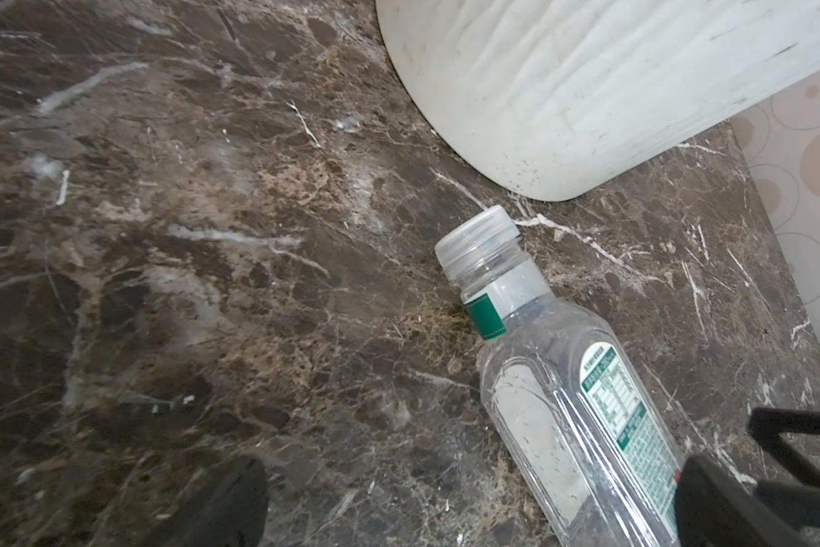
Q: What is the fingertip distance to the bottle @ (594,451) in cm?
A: 9.0 cm
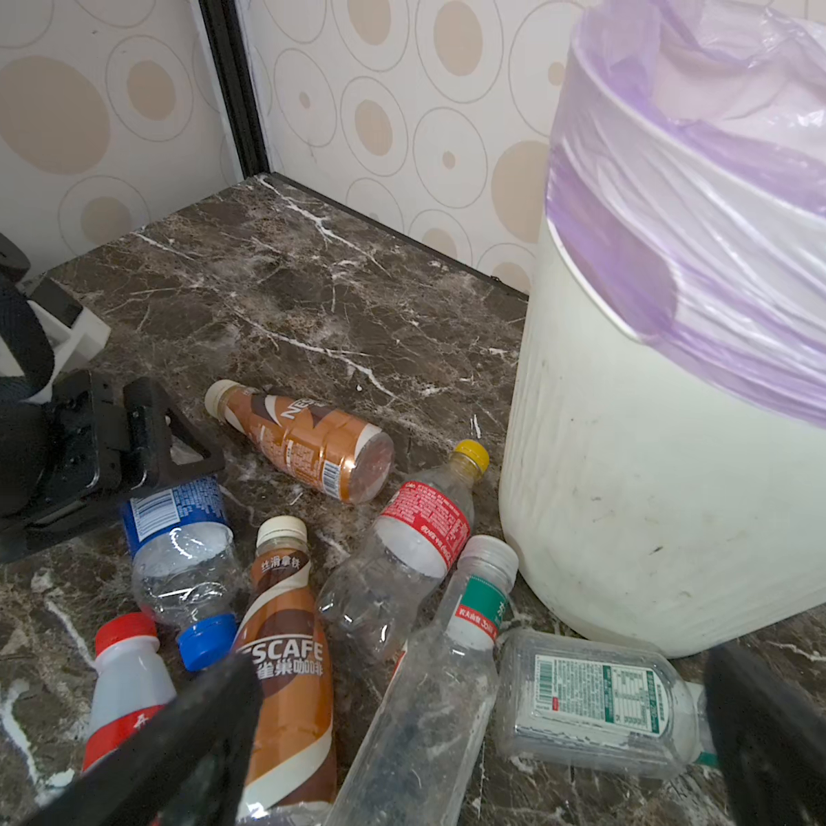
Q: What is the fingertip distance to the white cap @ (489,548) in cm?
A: 22.2 cm
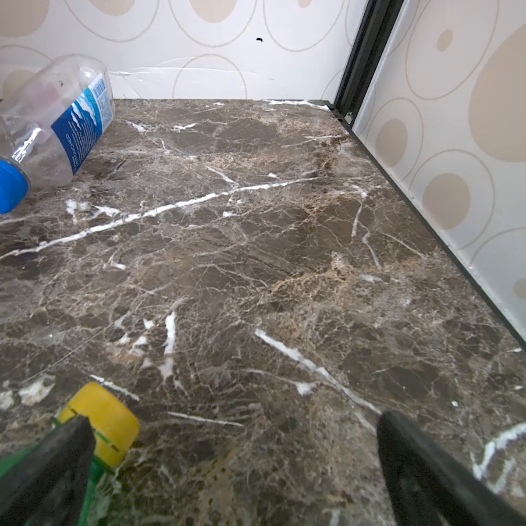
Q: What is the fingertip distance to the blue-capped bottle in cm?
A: 22.5 cm
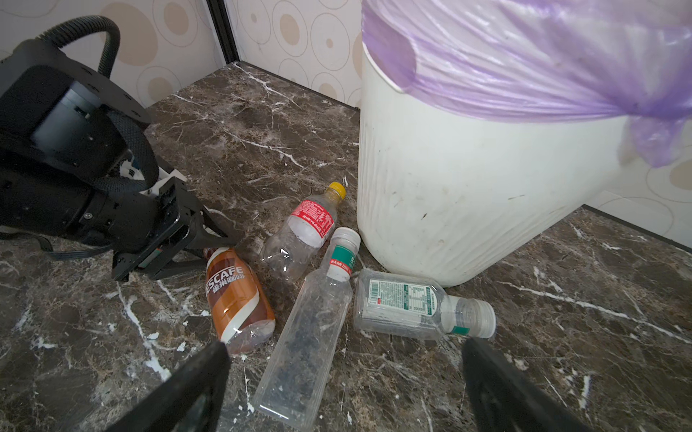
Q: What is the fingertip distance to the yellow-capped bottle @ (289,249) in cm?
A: 21.3 cm
